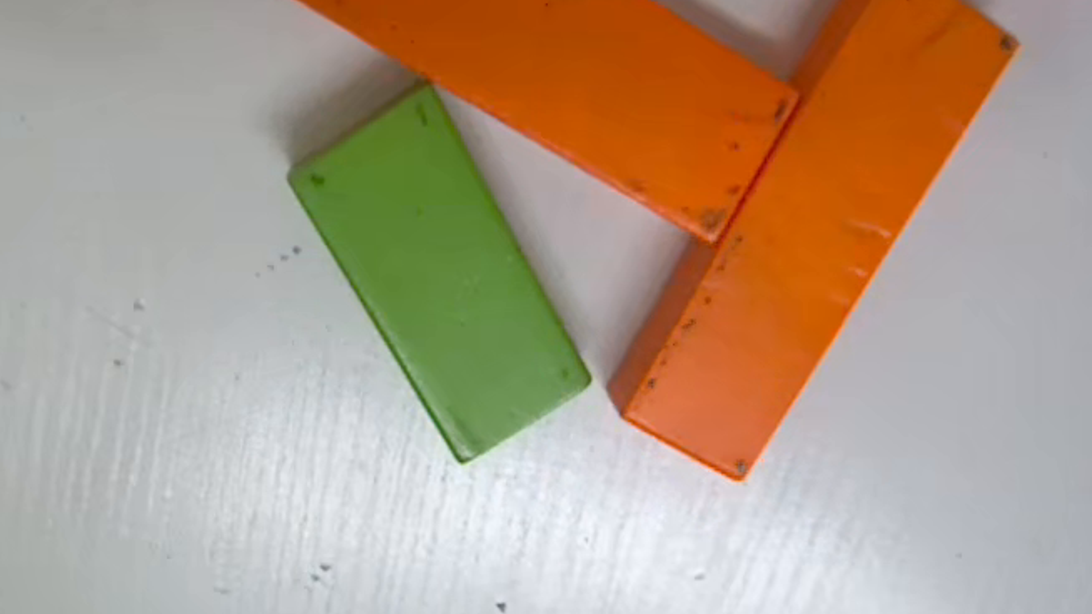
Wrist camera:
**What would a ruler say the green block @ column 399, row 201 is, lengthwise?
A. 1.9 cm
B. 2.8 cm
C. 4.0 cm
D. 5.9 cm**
D

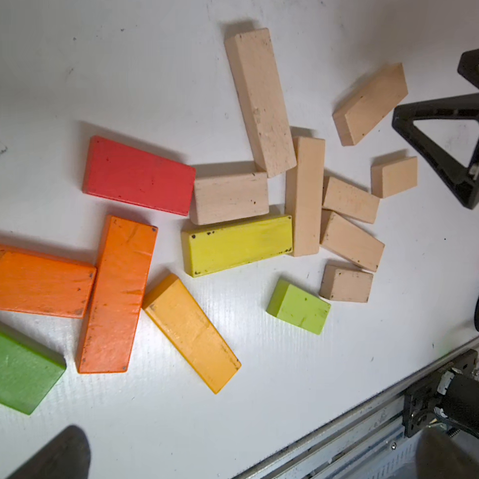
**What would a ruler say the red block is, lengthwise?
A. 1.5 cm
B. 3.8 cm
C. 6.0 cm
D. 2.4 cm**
C

